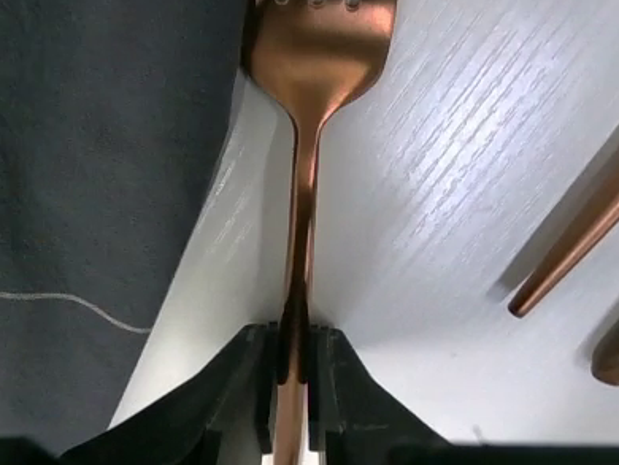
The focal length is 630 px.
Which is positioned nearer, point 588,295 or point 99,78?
point 99,78

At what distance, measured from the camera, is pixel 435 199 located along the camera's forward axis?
0.416 feet

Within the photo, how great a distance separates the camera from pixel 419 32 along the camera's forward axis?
4.30 inches

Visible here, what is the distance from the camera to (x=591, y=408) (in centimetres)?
16.1

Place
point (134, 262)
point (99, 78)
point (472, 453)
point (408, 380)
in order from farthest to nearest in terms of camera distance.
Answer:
point (408, 380), point (134, 262), point (99, 78), point (472, 453)

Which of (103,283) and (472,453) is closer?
(472,453)

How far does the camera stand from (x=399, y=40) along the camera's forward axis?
110mm

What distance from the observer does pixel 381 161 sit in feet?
0.402

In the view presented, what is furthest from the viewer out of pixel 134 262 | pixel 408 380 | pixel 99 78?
pixel 408 380

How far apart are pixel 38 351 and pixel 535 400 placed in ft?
0.408

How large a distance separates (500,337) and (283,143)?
0.071m

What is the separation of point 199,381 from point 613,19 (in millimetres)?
94

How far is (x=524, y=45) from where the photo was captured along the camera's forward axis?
0.363 feet

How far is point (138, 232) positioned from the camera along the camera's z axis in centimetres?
12.6

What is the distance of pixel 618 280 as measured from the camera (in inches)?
5.45

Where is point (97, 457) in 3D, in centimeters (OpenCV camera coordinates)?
(-2.5, 2.6, 7.1)

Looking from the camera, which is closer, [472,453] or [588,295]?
[472,453]

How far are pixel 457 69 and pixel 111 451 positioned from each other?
0.277ft

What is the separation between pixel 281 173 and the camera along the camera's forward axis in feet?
0.405

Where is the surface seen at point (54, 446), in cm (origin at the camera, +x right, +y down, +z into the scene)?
(-6.8, 5.7, 16.3)

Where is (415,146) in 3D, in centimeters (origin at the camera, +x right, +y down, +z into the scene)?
(2.0, -1.6, 12.1)

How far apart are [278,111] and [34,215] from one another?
5.3 cm
